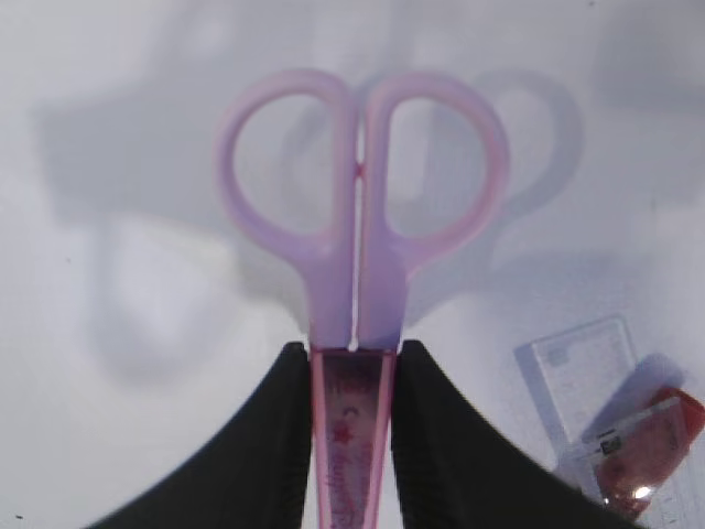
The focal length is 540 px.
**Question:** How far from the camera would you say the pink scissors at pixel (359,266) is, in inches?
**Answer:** approximately 5.0 inches

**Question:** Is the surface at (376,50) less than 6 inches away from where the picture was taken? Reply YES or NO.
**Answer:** YES

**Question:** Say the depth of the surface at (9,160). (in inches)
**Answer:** approximately 4.9 inches

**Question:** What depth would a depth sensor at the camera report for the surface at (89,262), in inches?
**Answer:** approximately 5.3 inches

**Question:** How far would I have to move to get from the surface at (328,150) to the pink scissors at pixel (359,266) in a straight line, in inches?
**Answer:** approximately 1.1 inches

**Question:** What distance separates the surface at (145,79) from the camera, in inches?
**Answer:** approximately 4.7 inches

